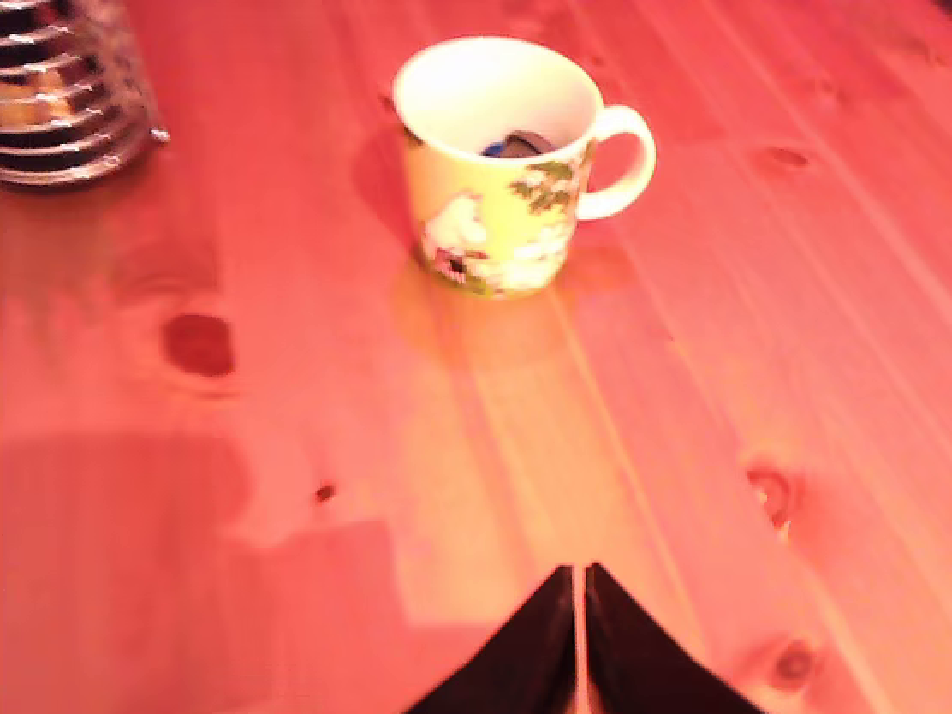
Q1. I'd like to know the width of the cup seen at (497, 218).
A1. 93 millimetres

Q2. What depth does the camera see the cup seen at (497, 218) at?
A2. 303 millimetres

